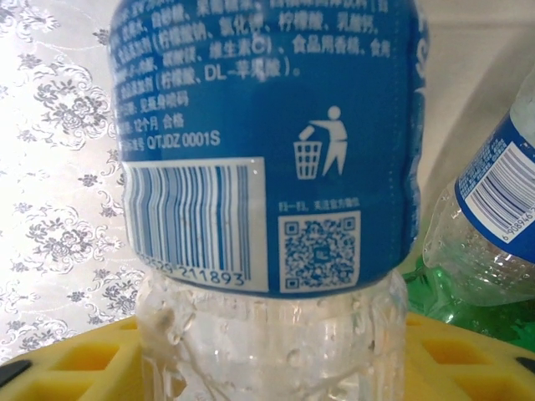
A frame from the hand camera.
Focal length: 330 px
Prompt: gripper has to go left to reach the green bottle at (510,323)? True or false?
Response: false

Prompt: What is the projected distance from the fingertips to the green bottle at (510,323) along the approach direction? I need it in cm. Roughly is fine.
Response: Approx. 5 cm.

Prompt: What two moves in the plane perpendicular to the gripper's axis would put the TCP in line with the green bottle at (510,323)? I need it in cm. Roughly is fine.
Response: Right by 12 cm and down by 6 cm.

